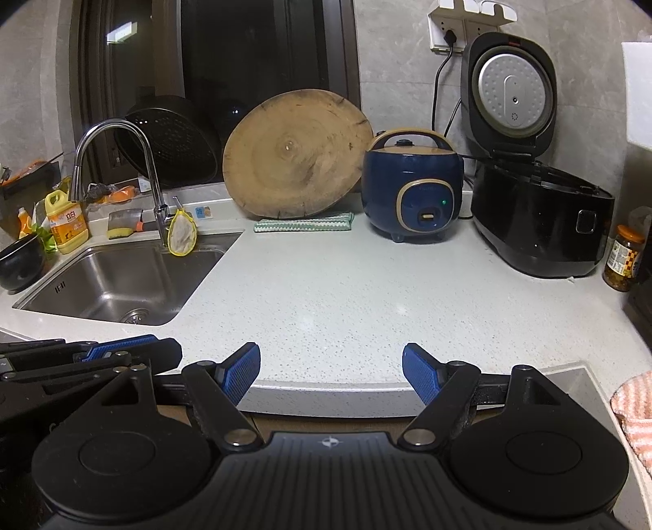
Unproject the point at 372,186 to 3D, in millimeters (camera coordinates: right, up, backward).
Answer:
(84, 175, -581)

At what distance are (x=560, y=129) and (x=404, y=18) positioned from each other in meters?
0.504

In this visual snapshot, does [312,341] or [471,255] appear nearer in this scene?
[312,341]

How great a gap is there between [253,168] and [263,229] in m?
0.170

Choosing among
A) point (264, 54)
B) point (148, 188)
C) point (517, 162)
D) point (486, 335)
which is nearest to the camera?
point (486, 335)

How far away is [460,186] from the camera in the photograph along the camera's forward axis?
562 millimetres

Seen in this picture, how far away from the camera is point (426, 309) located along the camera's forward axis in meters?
0.418

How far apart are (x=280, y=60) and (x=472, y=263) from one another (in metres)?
0.736

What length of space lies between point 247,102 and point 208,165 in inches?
8.74

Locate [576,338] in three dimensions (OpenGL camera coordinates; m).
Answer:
(0.350, -0.091, -0.320)

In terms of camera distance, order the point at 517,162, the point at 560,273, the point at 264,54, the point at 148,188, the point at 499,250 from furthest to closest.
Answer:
the point at 148,188 → the point at 264,54 → the point at 517,162 → the point at 499,250 → the point at 560,273

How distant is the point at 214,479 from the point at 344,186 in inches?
27.50

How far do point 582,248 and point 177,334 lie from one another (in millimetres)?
683

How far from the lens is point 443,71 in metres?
0.601

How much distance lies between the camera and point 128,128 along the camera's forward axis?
573 millimetres

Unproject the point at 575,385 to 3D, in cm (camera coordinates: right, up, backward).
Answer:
(32.3, -14.6, -28.2)

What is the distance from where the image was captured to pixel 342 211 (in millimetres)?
781

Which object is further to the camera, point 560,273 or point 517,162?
point 517,162

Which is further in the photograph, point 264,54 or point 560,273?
point 264,54

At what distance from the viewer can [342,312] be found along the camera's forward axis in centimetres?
42.6

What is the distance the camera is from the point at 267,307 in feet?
1.474

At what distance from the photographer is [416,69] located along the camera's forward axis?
61.2cm

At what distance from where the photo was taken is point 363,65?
0.624 m
